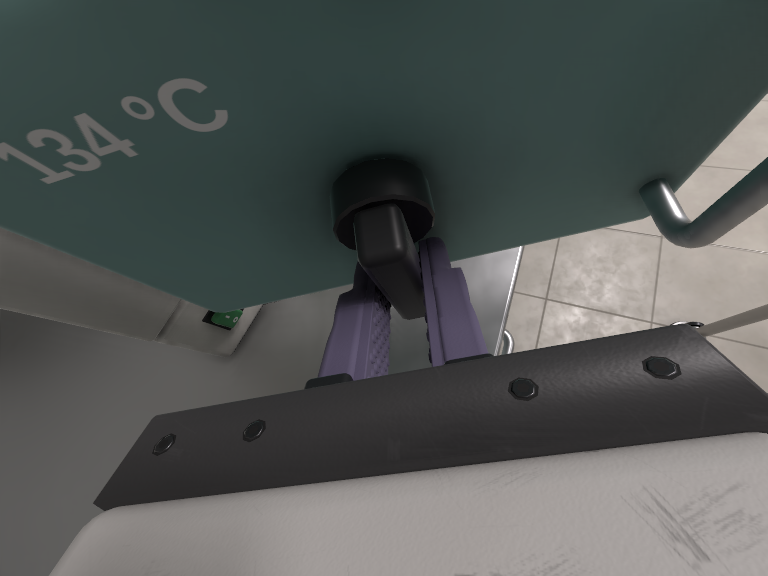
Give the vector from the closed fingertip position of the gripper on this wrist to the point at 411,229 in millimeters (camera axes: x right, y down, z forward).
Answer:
(1, -10, -32)

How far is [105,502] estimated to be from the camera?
62 mm

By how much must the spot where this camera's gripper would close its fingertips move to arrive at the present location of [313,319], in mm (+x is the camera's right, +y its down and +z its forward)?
(-71, 38, 145)

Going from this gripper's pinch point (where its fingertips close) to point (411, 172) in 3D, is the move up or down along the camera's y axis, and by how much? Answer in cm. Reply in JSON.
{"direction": "up", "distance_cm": 2.7}

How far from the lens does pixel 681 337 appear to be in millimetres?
56

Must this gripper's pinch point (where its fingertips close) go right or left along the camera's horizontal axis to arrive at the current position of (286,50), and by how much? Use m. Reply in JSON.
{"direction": "left", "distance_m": 0.031}

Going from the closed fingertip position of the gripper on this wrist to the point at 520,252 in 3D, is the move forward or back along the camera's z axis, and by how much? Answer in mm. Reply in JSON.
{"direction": "forward", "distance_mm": 123}

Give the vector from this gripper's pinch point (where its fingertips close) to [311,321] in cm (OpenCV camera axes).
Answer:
(-7.3, 4.0, 14.5)

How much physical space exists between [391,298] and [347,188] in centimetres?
4.4

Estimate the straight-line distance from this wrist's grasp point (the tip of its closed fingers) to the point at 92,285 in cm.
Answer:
16.5

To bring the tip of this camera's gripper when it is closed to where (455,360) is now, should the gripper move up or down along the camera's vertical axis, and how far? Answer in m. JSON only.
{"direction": "down", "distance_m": 0.028}

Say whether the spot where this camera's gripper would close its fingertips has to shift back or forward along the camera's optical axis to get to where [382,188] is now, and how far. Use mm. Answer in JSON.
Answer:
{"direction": "back", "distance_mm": 49}

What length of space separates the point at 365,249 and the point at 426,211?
0.086 feet

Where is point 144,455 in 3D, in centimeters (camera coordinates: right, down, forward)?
(-4.9, 3.4, 6.9)

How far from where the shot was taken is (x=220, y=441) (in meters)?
0.066

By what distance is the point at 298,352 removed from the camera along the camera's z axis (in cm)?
29.0

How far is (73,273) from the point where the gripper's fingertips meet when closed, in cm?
16.5

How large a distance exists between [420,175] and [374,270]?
0.037 meters

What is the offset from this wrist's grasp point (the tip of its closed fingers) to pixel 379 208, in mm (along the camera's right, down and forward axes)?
(-10, -14, -48)

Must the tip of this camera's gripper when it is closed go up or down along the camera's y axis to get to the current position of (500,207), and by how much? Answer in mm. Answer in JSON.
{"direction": "up", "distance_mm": 24}
